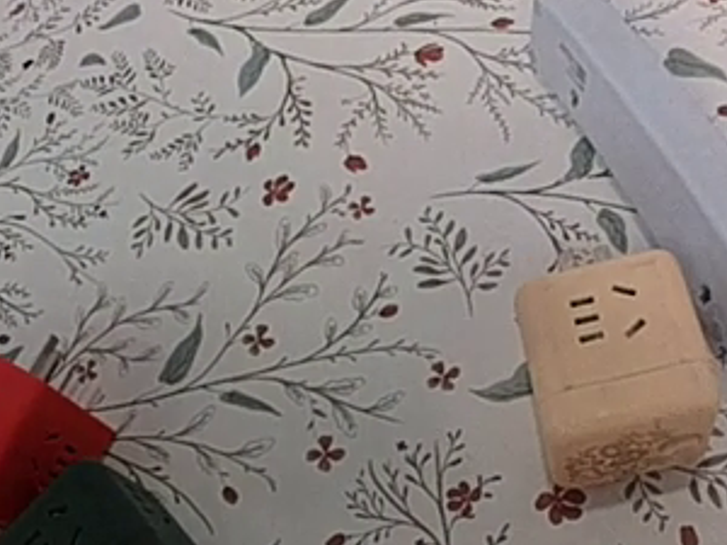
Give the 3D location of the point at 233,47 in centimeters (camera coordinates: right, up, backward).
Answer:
(-7.2, 13.0, -45.9)

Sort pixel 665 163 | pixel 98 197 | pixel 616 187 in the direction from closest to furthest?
pixel 665 163, pixel 616 187, pixel 98 197

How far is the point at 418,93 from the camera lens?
0.40m

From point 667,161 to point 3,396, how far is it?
267 millimetres

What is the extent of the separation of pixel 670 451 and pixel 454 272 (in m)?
0.12

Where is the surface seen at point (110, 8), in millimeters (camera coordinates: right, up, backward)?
(-166, 182, -523)

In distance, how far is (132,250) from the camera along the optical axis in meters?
0.40

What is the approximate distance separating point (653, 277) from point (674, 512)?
0.274 ft

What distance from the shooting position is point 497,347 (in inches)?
12.60

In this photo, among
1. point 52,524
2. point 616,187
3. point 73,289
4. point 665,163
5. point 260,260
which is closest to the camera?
point 52,524

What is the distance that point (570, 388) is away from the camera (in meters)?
0.24

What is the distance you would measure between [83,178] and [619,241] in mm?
284

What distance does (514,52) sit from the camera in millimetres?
396

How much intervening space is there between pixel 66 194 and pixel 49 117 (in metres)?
0.07

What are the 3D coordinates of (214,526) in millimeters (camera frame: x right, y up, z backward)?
(-58, -100, -312)

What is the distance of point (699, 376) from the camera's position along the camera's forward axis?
23.5 centimetres

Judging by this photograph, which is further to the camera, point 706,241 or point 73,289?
point 73,289

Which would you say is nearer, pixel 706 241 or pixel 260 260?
pixel 706 241

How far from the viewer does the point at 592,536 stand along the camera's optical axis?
272 mm

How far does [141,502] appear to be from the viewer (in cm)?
28.3

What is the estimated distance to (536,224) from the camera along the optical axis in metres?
0.34

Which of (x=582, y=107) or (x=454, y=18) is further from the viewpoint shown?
(x=454, y=18)

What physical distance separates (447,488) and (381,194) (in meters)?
0.14
